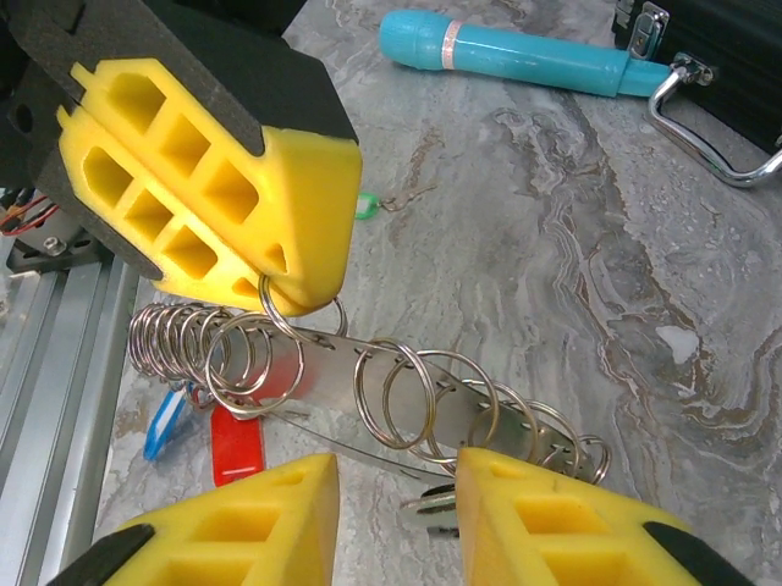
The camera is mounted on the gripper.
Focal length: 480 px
**Question:** Please report the up or down distance, in the wrist camera image, between the gripper's pointing line and the metal handle at pixel [715, 141]. (in metres)
**Answer:** up 0.029

**Question:** Current distance from fingertips to the blue key at pixel [164, 424]? (in metres) Leave out the unit.
**Answer:** 0.179

**Question:** Robot, how far are your fingertips from the red key at pixel [235, 442]? (in metres) Leave out the unit.
**Answer:** 0.160

**Question:** what sideways move puts the gripper in line with the metal handle at pixel [715, 141]? (in metres)
**Answer:** right 0.221

**Question:** How far ahead of the fingertips is the metal handle at pixel [715, 141], measured along the gripper's pointing direction? (in metres) Leave out the unit.
**Answer:** 0.267

